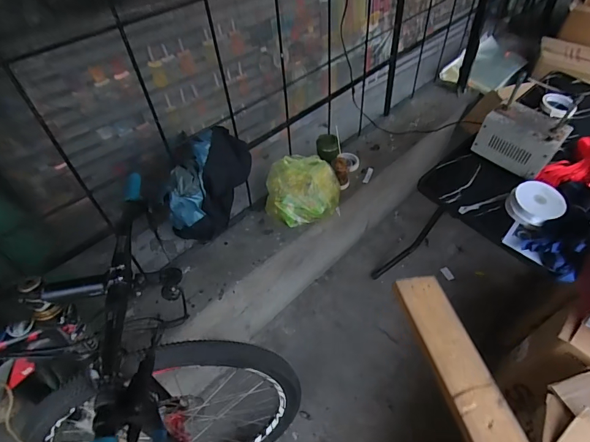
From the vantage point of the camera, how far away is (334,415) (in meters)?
1.273

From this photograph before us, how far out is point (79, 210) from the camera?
1118mm

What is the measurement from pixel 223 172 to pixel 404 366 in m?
0.955

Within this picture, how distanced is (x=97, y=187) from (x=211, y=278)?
423mm

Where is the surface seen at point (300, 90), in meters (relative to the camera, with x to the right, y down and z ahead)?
(0.024, -0.524, 1.500)

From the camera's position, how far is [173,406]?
0.987 m

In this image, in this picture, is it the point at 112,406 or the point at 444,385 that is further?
the point at 444,385

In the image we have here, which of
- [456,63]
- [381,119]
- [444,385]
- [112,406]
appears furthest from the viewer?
[456,63]

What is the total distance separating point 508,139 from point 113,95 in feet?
3.478

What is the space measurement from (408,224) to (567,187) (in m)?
0.870

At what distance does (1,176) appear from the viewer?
39.11 inches

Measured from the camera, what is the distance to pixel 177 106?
1.190 metres

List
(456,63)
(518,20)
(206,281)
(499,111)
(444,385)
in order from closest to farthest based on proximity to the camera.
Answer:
1. (444,385)
2. (499,111)
3. (206,281)
4. (456,63)
5. (518,20)

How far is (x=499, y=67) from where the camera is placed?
6.319 ft

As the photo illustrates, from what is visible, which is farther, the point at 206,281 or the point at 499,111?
the point at 206,281

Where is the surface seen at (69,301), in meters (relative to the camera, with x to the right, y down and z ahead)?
(-0.361, 0.129, 0.617)

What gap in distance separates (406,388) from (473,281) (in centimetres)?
59.1

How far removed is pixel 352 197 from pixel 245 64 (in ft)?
1.930

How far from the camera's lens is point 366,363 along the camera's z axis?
139.8cm

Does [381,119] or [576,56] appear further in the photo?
[576,56]

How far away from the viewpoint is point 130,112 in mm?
1120

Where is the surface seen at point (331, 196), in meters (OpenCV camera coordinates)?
(0.123, -0.080, 1.230)

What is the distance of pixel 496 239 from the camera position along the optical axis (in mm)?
838
